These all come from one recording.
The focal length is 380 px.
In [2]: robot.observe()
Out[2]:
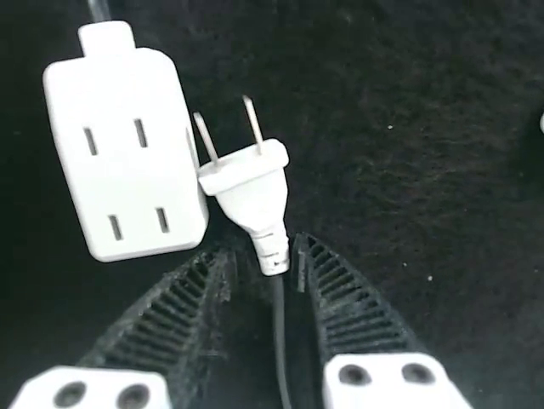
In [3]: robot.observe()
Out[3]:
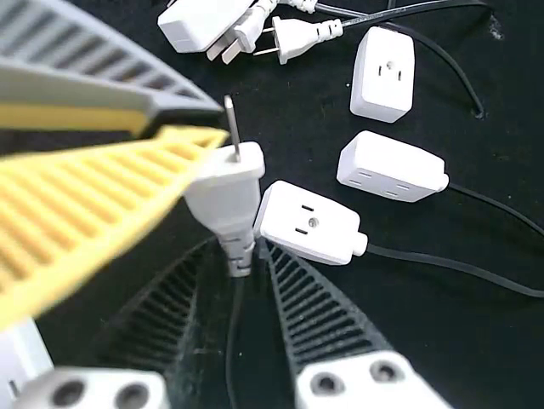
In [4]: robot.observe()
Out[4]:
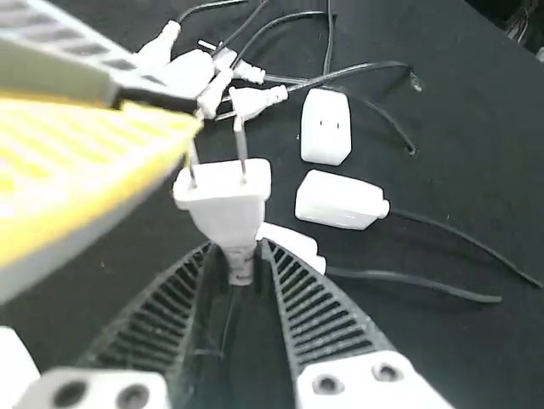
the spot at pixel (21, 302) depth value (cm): 19.8
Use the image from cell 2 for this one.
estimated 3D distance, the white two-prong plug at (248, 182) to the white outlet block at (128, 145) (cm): 3.1
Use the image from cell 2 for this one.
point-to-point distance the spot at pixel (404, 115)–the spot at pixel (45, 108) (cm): 9.9
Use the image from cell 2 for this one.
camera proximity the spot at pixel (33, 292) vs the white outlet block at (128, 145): white outlet block at (128, 145)
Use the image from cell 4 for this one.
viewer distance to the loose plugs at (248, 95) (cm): 25.7
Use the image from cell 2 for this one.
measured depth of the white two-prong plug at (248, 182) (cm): 10.2
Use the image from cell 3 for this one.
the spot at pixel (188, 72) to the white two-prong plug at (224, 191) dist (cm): 12.7
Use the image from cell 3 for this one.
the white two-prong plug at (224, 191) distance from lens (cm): 10.6
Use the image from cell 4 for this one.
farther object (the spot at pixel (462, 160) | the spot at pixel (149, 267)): spot at pixel (462, 160)
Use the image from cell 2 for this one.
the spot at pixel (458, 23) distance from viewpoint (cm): 10.4
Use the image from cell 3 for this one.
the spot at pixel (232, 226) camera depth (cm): 11.6
